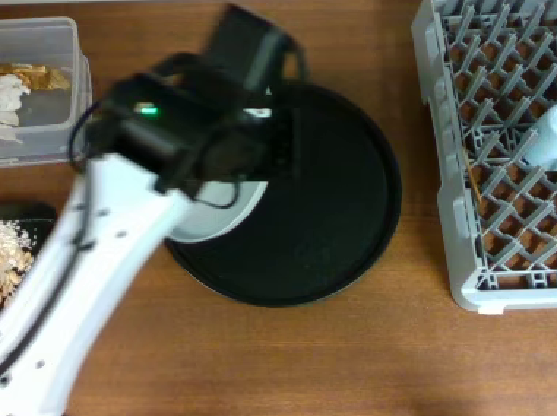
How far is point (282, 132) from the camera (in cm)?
58.8
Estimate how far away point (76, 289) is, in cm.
40.3
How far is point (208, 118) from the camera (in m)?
0.417
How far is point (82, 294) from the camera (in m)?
0.403
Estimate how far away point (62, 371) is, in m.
0.410
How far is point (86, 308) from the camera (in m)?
0.405
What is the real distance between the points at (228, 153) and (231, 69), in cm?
6.2
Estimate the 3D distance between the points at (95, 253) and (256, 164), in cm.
21.3
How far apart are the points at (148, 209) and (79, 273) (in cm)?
5.6
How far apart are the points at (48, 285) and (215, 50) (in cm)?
19.7
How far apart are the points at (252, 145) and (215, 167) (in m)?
0.106
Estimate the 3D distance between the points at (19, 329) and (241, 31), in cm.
24.5
